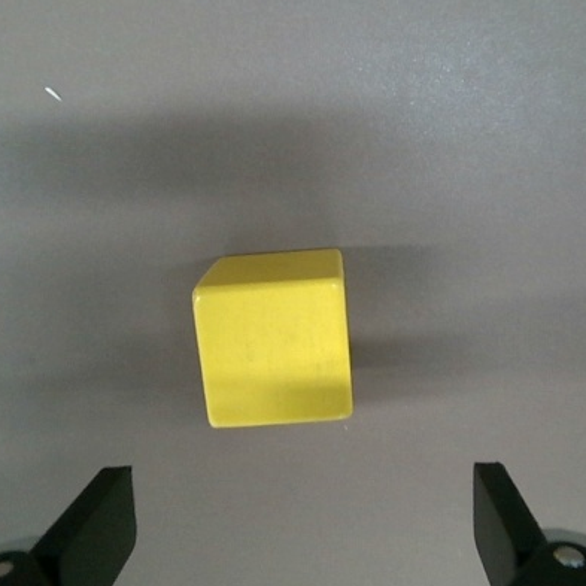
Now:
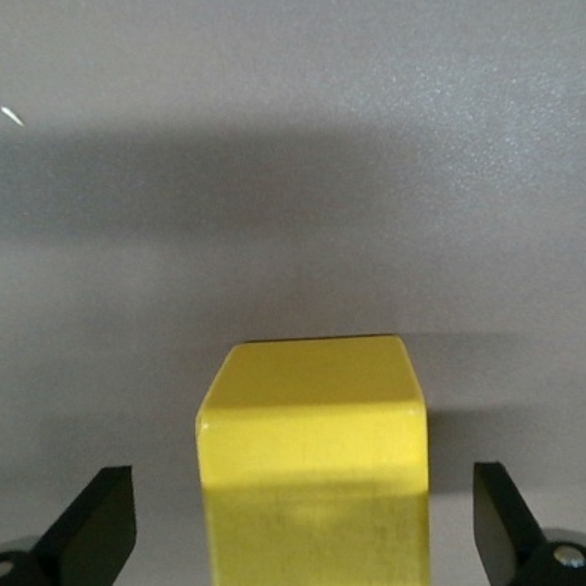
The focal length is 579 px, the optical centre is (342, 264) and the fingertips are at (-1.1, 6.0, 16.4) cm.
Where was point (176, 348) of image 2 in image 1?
[177, 260]
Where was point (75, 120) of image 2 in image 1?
[98, 96]
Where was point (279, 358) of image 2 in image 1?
[251, 262]
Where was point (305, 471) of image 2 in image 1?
[264, 324]
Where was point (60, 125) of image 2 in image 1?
[87, 101]
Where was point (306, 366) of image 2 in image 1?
[269, 265]
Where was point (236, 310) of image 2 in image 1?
[220, 232]
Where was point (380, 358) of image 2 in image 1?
[321, 259]
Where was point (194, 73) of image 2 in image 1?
[185, 60]
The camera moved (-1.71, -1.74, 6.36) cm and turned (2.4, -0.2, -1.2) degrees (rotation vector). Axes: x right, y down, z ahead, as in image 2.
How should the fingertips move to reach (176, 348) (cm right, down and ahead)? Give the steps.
In image 1: (177, 260)
Lens distortion: small
Corrected for the turn = (177, 260) rotated by (-2.4, 0.2, 1.2) degrees = (179, 281)
Shift in y = 281 − 348 = -67 px
Pixels from centre = 281 − 264 = 17 px
Depth = (focal length × move down − pixels from centre × move ahead) / shift = (579 × (-1.74) − 17 × 6.36) / (-67) = (-1007.46 − 108.12) / (-67) = -1115.58 / (-67) = 16.7 cm
Right of the camera = (x − centre x) × depth / focal length = (176 − 342) × 16.7 / 579 = -4.8 cm
Down from the camera = (y − centre y) × depth / focal length = (348 − 264) × 16.7 / 579 = 2.4 cm
From the fingertips = (right, down, depth) − fingertips = (-4.8, 2.4, 16.7) − (-1.1, 6.0, 16.4) = (-3.7, -3.6, 0.3) cm
Between the fingers? no
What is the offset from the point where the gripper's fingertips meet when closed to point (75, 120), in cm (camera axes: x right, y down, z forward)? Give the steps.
In image 1: (98, 96)
Lens distortion: small
Corrected for the turn = (98, 96) rotated by (-2.4, 0.2, 1.2) degrees = (106, 117)
Shift in x = 106 − 75 = 31 px
Pixels from centre = 106 − 342 = -236 px
Depth = (focal length × move right − pixels from centre × move ahead) / shift = (579 × (-1.71) − (-236) × 6.36) / 31 = (-990.09 − (-1500.96)) / 31 = 510.87 / 31 = 16.5 cm
Right of the camera = (x − centre x) × depth / focal length = (75 − 342) × 16.5 / 579 = -7.6 cm
Down from the camera = (y − centre y) × depth / focal length = (120 − 264) × 16.5 / 579 = -4.1 cm
From the fingertips = (right, down, depth) − fingertips = (-7.6, -4.1, 16.5) − (-1.1, 6.0, 16.4) = (-6.5, -10.1, 0.1) cm
Between the fingers? no
